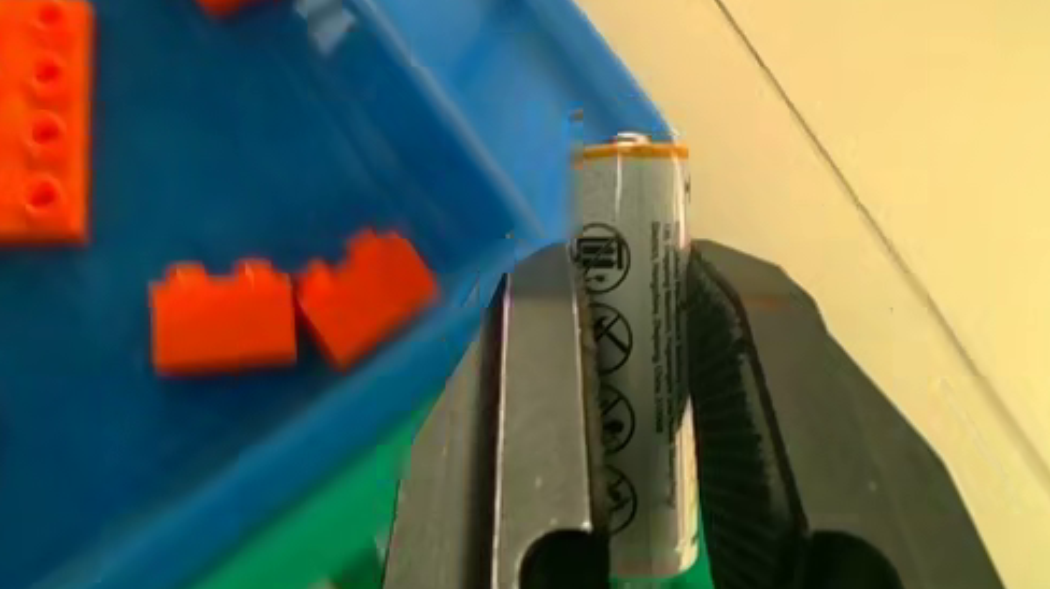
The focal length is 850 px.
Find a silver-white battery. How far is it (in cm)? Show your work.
Location: (627, 353)
Endpoints: (629, 136), (642, 578)
Size in pixels = sqrt((642 - 629)^2 + (578 - 136)^2) = 442 px
Real size ≈ 4.9 cm
Depth = focal length * real size / size in pixels = 850 * 4.9 / 442 = 9.4 cm
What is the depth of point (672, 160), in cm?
9.7
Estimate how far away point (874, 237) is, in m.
0.268
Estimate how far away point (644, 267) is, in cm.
9.4
